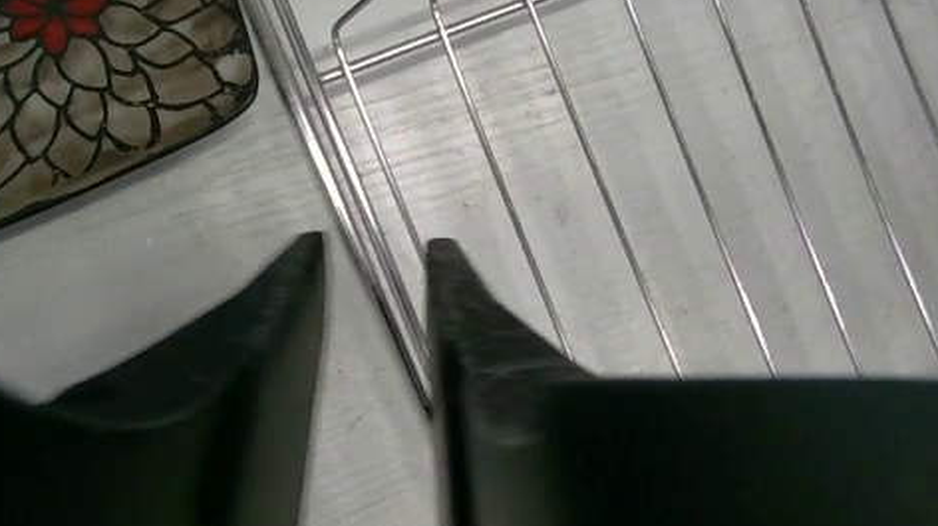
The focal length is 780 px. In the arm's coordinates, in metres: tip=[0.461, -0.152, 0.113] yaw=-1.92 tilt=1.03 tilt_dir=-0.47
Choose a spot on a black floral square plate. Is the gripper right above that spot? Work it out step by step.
Black floral square plate: pixel (12, 24)
Spot straight below the gripper: (325, 260)
Offset right in the picture ~ -0.094 m
Offset up in the picture ~ 0.069 m
Picture right, in the arm's axes = (cos(yaw), sin(yaw)) = (cos(-1.92), sin(-1.92)) = (-0.342, -0.940)
Picture up, in the arm's axes = (-sin(yaw), cos(yaw)) = (0.940, -0.342)
Move = offset right * picture right + offset up * picture up = -0.094 * (-0.342, -0.940) + 0.069 * (0.940, -0.342) = (0.097, 0.065) m
Target = tip + move = (0.461, -0.152) + (0.097, 0.065) = (0.558, -0.087) m
Distance to move = sqrt(0.097**2 + 0.065**2) = 0.117 m
Lined up (within 0.02 m)? 0.117 >= 0.02, so no
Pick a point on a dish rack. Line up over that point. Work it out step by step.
Dish rack: pixel (613, 14)
Spot straight below the gripper: (325, 260)
Offset right in the picture ~ 0.099 m
Offset up in the picture ~ 0.086 m
Picture right, in the arm's axes = (cos(yaw), sin(yaw)) = (cos(-1.92), sin(-1.92)) = (-0.342, -0.940)
Picture up, in the arm's axes = (-sin(yaw), cos(yaw)) = (0.940, -0.342)
Move = offset right * picture right + offset up * picture up = 0.099 * (-0.342, -0.940) + 0.086 * (0.940, -0.342) = (0.047, -0.122) m
Target = tip + move = (0.461, -0.152) + (0.047, -0.122) = (0.508, -0.274) m
Distance to move = sqrt(0.047**2 + (-0.122)**2) = 0.131 m
Lined up already (within 0.02 m)? 0.131 >= 0.02, so no
